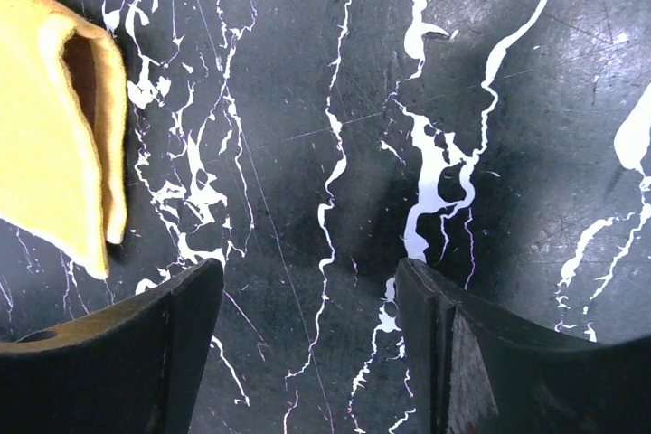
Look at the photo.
(1) What is the Euclidean distance from the gripper fingertips to the yellow towel @ [35, 71]? Answer in a sentence.
Solution: The gap between the jaw tips and the yellow towel @ [35, 71] is about 14.8 cm.
